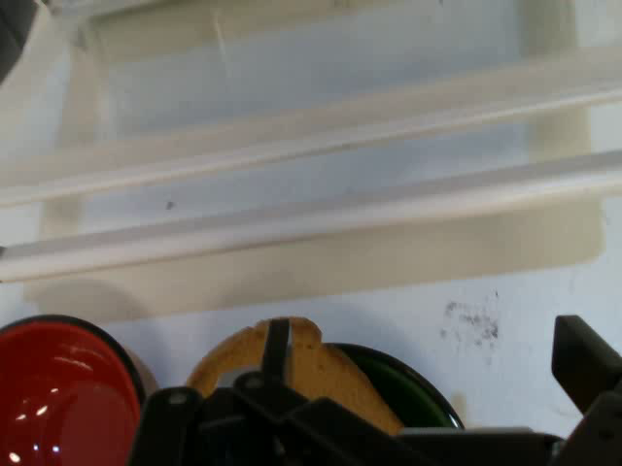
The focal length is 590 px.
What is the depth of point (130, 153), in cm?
47.3
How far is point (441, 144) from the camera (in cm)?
41.4
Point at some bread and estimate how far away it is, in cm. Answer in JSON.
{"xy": [330, 374], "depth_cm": 31.1}
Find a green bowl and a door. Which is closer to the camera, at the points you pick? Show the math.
Green bowl: pixel (417, 393), depth ≈ 32.0 cm
Door: pixel (321, 145), depth ≈ 27.1 cm
Comparison: 27.1 < 32.0
Closer: door
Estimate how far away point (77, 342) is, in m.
0.39
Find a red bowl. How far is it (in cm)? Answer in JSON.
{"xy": [53, 393], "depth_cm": 42.2}
